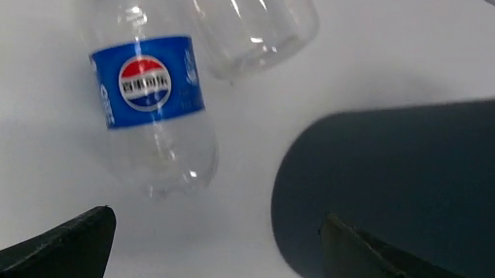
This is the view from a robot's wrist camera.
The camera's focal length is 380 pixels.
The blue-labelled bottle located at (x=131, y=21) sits eight inches from the camera.
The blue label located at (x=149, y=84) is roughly two inches across.
